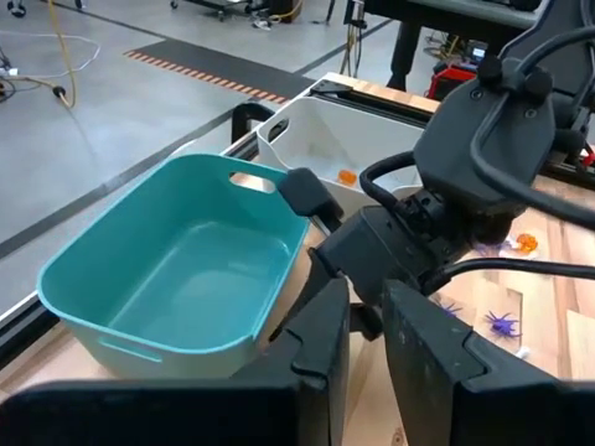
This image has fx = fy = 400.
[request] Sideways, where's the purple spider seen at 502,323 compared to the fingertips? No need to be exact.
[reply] 15 cm to the right
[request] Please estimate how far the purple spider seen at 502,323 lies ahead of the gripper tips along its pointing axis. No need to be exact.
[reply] approximately 23 cm
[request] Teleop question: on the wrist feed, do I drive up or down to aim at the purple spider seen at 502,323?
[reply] down
